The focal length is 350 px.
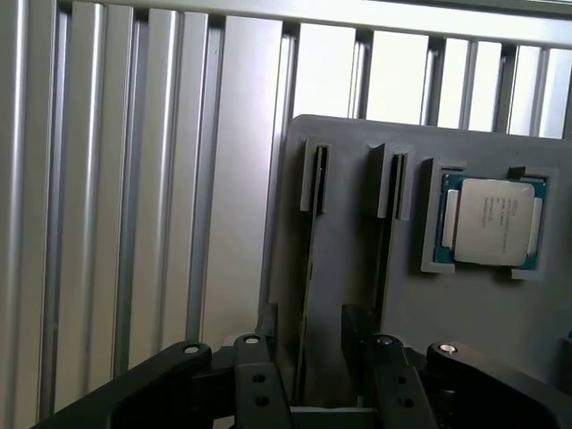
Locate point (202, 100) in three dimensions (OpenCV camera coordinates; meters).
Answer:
(-0.046, -0.065, 0.194)

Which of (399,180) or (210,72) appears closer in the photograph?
(399,180)

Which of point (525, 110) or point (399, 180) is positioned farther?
point (525, 110)

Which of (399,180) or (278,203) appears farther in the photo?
(278,203)

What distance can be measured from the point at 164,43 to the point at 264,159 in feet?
0.276

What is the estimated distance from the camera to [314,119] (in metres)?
0.187

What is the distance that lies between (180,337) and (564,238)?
0.718 feet

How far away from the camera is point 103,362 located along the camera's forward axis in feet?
0.656

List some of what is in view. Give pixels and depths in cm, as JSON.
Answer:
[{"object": "ram", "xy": [308, 276], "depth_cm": 16.6}, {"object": "grey holder plate", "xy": [340, 178], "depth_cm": 18.7}, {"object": "processor chip", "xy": [492, 220], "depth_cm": 17.4}]

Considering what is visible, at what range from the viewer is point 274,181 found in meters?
0.196

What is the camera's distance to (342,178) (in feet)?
0.613

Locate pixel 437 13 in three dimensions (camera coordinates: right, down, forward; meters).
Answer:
(0.084, -0.113, 0.192)

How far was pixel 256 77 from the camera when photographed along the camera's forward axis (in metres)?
0.192

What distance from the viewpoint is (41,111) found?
19.1 cm

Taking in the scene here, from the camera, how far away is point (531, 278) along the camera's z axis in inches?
7.04

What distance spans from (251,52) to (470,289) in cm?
17.6

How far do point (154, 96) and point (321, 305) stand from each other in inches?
5.75

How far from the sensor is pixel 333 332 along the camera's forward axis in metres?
0.190
